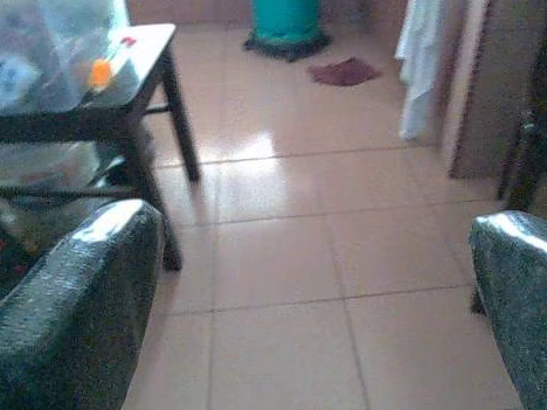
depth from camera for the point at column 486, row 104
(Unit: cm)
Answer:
The camera is 110.5 centimeters from the point at column 486, row 104.
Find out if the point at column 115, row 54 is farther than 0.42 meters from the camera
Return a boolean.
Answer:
true
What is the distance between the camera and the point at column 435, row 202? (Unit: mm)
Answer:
It's roughly 1169 millimeters from the lens.
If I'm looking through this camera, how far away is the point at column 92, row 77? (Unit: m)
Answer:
The point at column 92, row 77 sits about 0.855 meters away.
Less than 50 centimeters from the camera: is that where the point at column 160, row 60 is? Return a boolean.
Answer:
false
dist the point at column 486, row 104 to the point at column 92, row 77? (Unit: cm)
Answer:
Somewhere around 85.9 centimeters.
